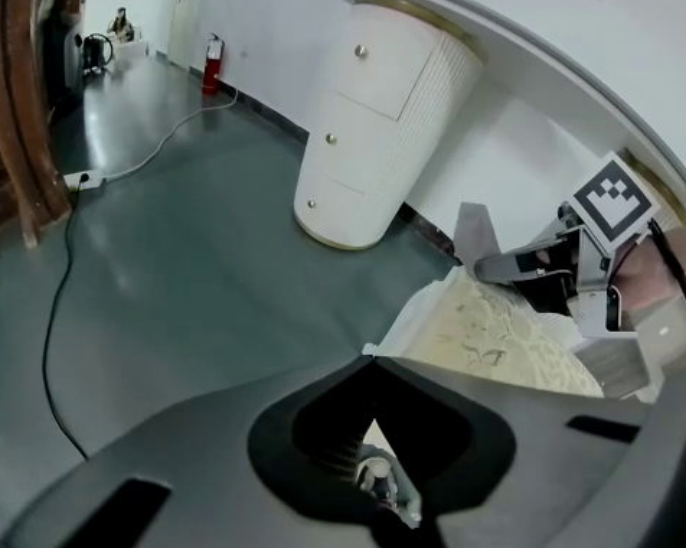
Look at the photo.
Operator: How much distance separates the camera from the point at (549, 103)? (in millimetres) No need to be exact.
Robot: 411 mm.
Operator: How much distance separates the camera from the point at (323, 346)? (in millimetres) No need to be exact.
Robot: 579 mm.
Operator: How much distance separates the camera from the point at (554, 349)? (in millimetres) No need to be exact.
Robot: 200 mm.
